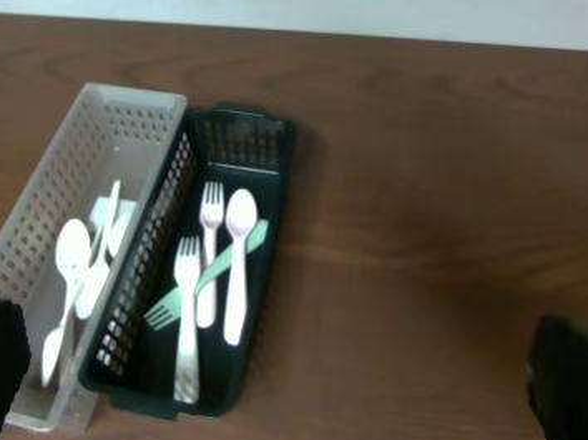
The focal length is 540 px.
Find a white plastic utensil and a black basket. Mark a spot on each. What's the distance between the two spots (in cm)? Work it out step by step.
White plastic utensil: at (73, 238), depth ≈ 56.7 cm
Black basket: at (233, 143), depth ≈ 60.4 cm
Difference in the image plane ≈ 19.4 cm
Depth difference = 60.4 − 56.7 = 3.7 cm
Distance = √(difference in the image plane² + depth difference²) = √(19.4² + 3.7²) = 19.7 cm
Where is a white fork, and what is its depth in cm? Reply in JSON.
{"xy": [210, 213], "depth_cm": 58.4}
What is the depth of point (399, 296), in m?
0.533
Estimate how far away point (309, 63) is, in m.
0.733
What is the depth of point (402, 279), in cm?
54.3
